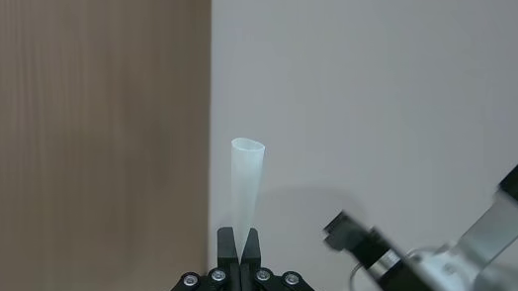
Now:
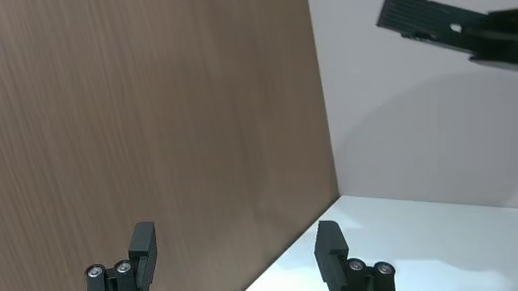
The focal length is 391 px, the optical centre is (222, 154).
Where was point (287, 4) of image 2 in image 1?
[191, 99]
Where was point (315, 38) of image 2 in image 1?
[210, 130]
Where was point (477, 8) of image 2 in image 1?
[333, 139]
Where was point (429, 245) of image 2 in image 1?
out of view
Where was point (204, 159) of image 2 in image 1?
[92, 228]
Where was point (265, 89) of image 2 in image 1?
[159, 169]
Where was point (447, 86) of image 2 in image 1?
[306, 193]
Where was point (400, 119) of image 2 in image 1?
[268, 213]
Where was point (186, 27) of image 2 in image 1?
[101, 107]
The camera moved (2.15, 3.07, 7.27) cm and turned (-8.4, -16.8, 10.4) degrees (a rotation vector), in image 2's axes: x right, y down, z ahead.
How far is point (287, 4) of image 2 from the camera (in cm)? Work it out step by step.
Same point in image 1: (191, 99)
Lens distortion: small
With the camera's turn undone = (191, 99) rotated by (8.4, 16.8, -10.4) degrees = (292, 34)
Disparity in y = 34 − 4 = 30 px
Pixels from centre = 34 − 154 = -120 px
Depth = (focal length × move down − pixels from centre × move ahead) ÷ disparity = (391 × 3.07 − (-120) × 7.27) ÷ 30 = (1200.37 − (-872.4)) ÷ 30 = 2072.77 ÷ 30 = 69.1 cm
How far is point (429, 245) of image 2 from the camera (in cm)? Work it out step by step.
Same point in image 1: out of view, so can't triangulate
Depth ≈ 62.0 cm
